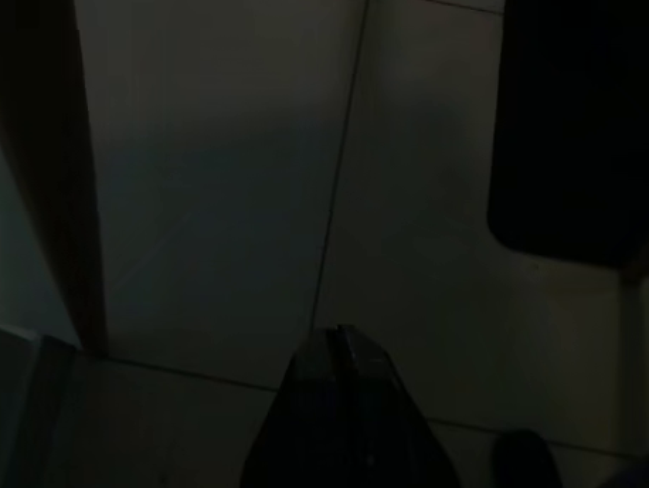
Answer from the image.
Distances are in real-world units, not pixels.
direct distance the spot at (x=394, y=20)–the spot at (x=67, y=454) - 27.4in
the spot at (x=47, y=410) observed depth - 21.7in
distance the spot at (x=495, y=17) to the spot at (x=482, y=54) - 2.6in
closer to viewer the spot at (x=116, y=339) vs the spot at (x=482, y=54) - The spot at (x=116, y=339)
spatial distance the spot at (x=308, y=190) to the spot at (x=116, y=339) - 11.5in
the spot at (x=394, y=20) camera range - 32.3in
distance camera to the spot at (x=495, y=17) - 33.1in
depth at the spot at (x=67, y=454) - 22.3in
